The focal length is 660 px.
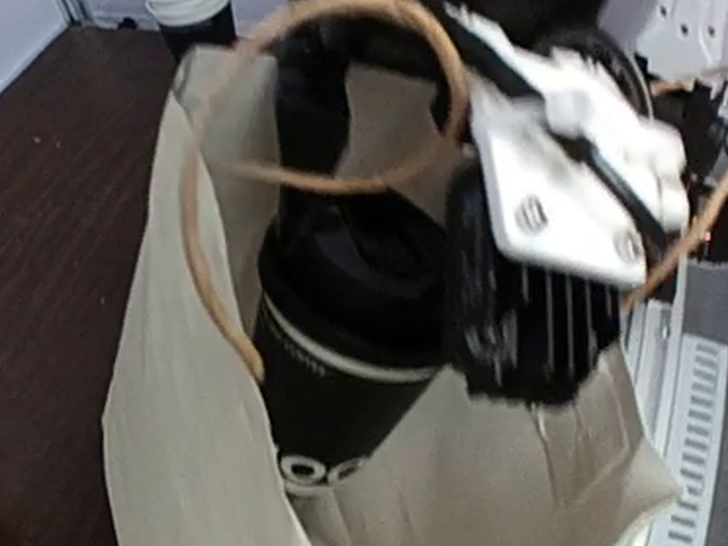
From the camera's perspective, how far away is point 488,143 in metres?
0.129

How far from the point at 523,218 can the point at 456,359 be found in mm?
31

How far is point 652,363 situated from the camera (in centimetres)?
44.3

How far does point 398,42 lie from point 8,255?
0.526 m

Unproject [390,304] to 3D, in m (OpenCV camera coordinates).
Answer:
(0.009, 0.010, 0.215)

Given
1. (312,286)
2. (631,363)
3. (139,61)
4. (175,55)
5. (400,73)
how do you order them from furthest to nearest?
(139,61)
(175,55)
(631,363)
(312,286)
(400,73)

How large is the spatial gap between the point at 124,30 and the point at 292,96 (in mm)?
725

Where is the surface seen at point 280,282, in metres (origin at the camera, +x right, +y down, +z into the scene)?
(-0.028, 0.003, 0.222)

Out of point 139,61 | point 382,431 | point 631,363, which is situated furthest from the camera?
point 139,61

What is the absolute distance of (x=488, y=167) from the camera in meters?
0.128

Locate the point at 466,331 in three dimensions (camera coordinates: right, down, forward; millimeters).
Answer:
(20, 11, 126)

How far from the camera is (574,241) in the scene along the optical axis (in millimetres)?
126

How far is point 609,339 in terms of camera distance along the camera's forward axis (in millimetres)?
130

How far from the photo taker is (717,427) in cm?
40.8

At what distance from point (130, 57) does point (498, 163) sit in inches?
28.56

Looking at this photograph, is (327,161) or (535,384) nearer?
(535,384)

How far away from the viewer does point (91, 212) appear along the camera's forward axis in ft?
1.908

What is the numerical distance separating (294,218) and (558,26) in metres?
0.105

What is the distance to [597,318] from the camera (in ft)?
0.425

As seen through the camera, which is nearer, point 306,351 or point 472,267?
point 472,267

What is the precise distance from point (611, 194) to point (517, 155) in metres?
0.022

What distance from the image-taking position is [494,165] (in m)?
0.127

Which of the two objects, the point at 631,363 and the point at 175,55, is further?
the point at 175,55
